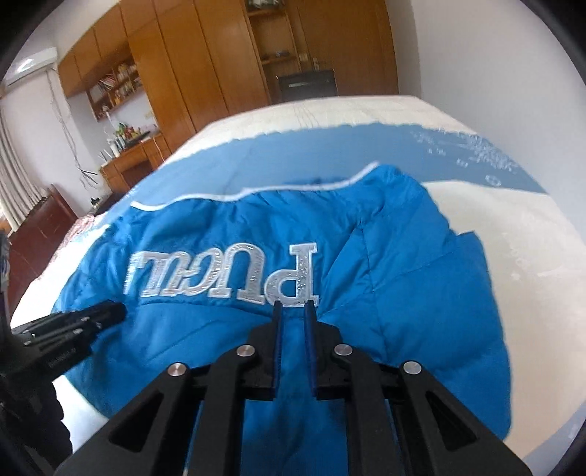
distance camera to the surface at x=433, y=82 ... 1.100 metres
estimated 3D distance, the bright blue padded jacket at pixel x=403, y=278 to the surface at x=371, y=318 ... 0.034 metres
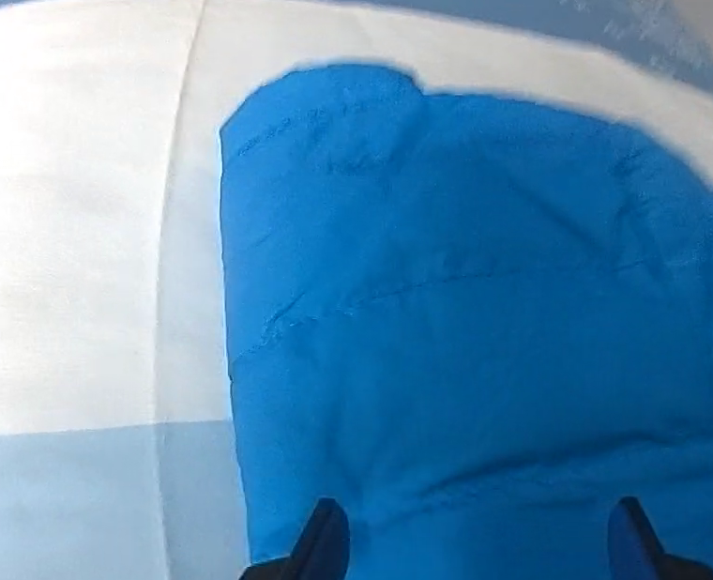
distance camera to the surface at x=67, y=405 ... 0.200 metres
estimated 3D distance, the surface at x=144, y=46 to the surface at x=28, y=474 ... 0.270 metres
